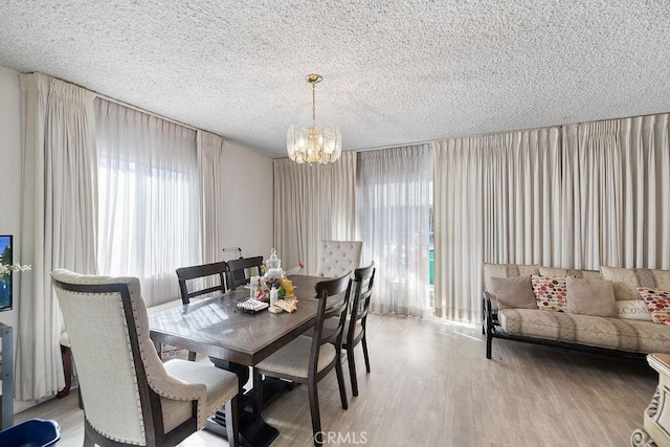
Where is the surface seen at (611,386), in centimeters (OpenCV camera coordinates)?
(232, 137, 237)

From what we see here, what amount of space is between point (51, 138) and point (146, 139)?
2.69 feet

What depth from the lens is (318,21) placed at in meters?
1.64

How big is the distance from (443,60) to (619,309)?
300 cm

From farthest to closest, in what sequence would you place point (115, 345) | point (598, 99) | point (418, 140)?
point (418, 140) > point (598, 99) > point (115, 345)

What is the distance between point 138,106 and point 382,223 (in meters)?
3.28

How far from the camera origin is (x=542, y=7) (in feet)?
5.05

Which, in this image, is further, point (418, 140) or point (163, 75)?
point (418, 140)

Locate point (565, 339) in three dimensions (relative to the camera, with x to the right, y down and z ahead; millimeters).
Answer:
(2117, 1066, 2594)

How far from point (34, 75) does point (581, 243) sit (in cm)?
549

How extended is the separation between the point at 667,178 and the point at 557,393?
2651 mm

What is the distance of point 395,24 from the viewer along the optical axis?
167 centimetres

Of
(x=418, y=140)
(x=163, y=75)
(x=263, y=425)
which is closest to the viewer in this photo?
(x=263, y=425)

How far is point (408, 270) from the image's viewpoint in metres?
4.16

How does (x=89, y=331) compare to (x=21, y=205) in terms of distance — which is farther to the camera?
(x=21, y=205)

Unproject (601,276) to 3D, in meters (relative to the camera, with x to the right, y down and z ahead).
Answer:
(2.90, 0.58, 3.08)

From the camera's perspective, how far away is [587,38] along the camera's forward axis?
1784 millimetres

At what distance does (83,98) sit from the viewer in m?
2.40

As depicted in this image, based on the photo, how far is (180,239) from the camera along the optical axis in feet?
10.8

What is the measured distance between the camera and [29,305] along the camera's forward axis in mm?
2105

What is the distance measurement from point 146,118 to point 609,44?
394 centimetres

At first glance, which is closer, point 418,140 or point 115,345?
point 115,345

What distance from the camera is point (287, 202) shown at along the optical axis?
196 inches
